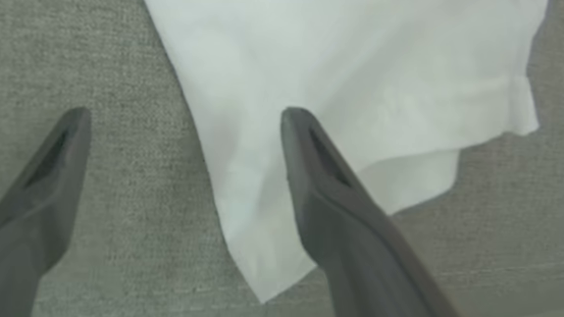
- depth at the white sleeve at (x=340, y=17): 132 mm
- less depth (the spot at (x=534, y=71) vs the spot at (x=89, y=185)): The spot at (x=89, y=185)
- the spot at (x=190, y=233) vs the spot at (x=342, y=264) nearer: The spot at (x=342, y=264)
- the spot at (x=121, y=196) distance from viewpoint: 118 mm
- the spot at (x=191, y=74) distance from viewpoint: 117 mm
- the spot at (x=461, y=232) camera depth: 177 mm
